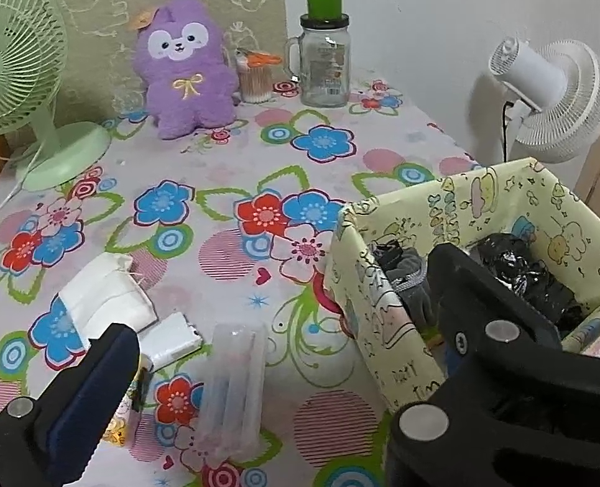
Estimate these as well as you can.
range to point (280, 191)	16.7 inches
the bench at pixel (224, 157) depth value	18.8 inches
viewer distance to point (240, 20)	22.0 inches
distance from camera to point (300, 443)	9.3 inches
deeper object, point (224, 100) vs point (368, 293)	point (224, 100)
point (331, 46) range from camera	19.5 inches
